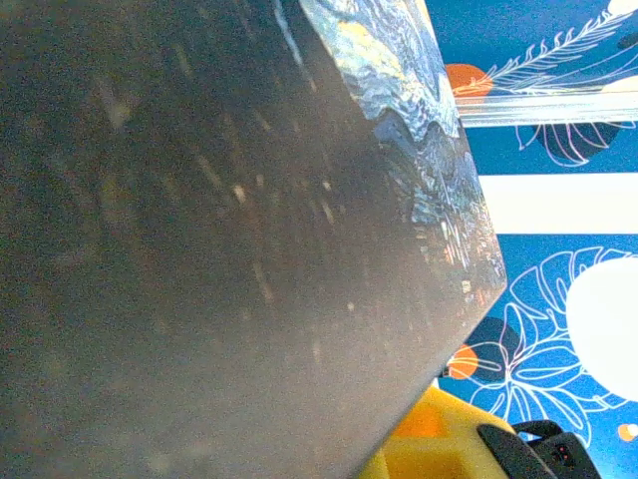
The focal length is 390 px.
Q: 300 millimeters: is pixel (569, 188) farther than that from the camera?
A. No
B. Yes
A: B. Yes
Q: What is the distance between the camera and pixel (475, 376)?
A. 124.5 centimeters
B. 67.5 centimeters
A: B. 67.5 centimeters
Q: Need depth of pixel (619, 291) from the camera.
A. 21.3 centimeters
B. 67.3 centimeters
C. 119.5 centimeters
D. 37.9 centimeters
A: B. 67.3 centimeters
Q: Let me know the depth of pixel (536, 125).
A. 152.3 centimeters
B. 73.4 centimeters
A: B. 73.4 centimeters
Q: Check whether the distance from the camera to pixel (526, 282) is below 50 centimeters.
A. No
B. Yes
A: A. No
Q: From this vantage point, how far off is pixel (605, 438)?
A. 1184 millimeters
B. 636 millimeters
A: B. 636 millimeters
